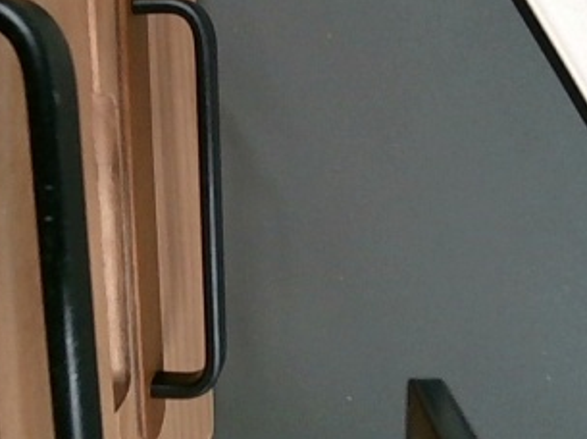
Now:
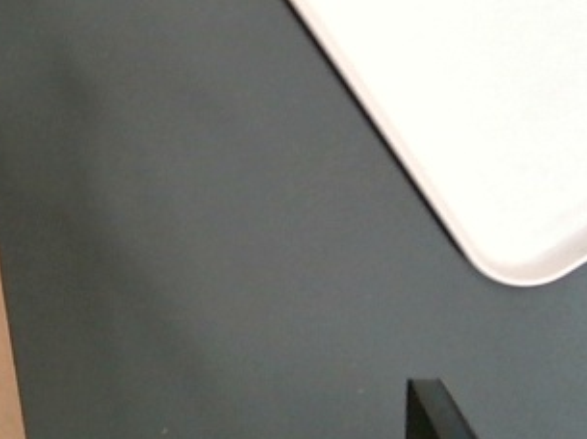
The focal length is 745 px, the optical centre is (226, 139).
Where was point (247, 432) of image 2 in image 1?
hidden
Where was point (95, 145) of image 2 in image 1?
[310, 119]
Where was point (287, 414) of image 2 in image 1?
[472, 394]
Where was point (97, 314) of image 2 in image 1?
[295, 281]
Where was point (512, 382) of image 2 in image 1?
out of view
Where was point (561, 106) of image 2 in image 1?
out of view
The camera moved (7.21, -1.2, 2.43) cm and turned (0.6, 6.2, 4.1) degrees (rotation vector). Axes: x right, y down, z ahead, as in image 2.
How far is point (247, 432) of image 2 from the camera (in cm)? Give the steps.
In image 1: hidden, so can't triangulate
Depth: about 42.3 cm
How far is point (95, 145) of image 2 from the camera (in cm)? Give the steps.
In image 1: (310, 119)
Lens distortion: small
With the camera's turn undone = (310, 119) rotated by (-0.6, -6.2, -4.1) degrees = (228, 124)
Disparity in x = 228 - 95 = 133 px
Pixels from centre = 228 - 226 = 2 px
Depth = (focal length * move right - pixels from centre * move ahead) / disparity = (745 * 7.21 - 2 * 2.43) / 133 = (5371.45 - 4.86) / 133 = 5366.59 / 133 = 40.4 cm
